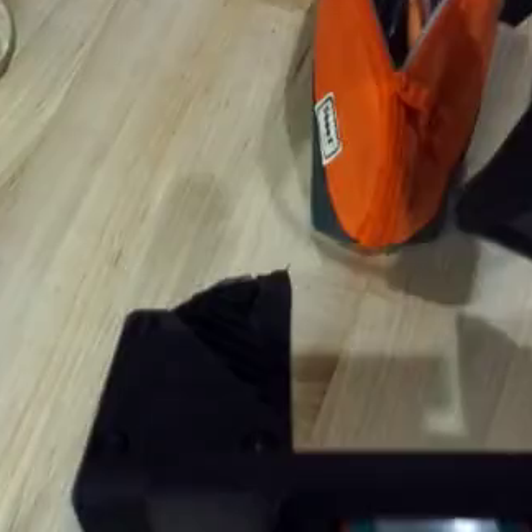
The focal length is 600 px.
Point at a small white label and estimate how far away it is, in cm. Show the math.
Position in the image: (324, 107)
Edge pixels: (324, 98), (332, 160)
Size in pixels = sqrt((332 - 324)^2 + (160 - 98)^2) = 63 px
True size ≈ 3.6 cm
Depth = focal length * true size / size in pixels = 600 * 3.6 / 63 = 34.3 cm
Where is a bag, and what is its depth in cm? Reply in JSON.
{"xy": [393, 123], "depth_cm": 28.2}
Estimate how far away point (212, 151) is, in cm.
38.0
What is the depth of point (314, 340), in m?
0.345
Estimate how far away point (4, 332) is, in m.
0.351
